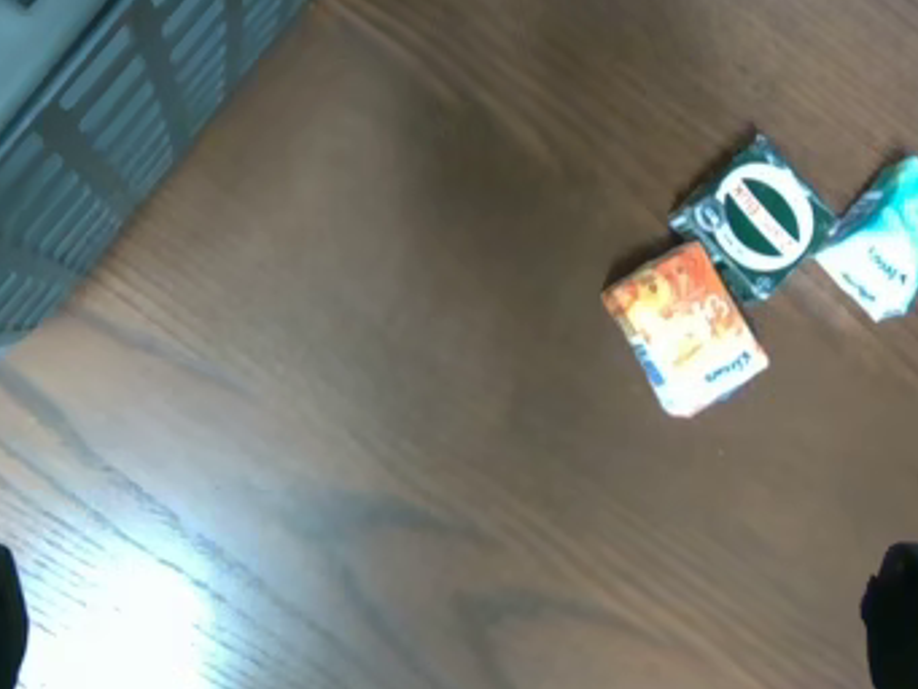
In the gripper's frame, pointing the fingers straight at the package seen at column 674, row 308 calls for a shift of 11.6 centimeters right and 12.6 centimeters down.
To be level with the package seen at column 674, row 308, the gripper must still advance 31.0 centimeters.
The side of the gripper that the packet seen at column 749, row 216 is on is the right.
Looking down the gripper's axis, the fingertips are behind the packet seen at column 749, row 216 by 34.9 centimeters.
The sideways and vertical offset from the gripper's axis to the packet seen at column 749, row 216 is 16.0 centimeters right and 9.3 centimeters down.
